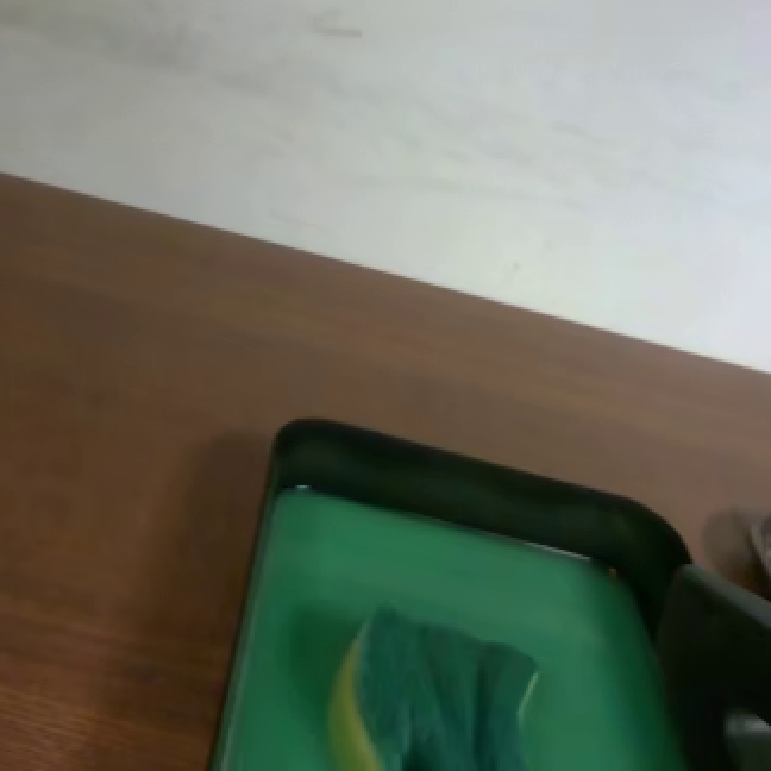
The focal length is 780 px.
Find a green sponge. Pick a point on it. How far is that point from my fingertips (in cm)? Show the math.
Where the fingertips would meet: pixel (279, 617), depth ≈ 9.5 cm
Green sponge: pixel (431, 688), depth ≈ 25.8 cm
Forward = object depth - fingertip depth = 25.8 - 9.5 = 16.3 cm
Right of the fingertips ≈ 4.9 cm
Down from the fingertips ≈ 8.2 cm
Straight-line distance = √(forward² + right² + down²) = √(16.3² + 4.9² + 8.2²) = 18.9 cm
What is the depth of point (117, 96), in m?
0.60
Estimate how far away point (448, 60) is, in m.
0.56
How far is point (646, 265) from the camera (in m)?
0.62
